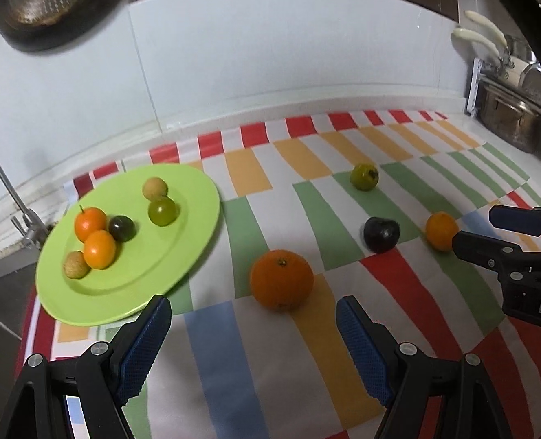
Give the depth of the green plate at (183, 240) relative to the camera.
Around 7.9 inches.
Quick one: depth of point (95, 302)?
Around 6.1 inches.
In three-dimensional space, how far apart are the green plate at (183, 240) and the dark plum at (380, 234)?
Around 6.3 inches.
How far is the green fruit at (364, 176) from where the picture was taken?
Around 9.4 inches.
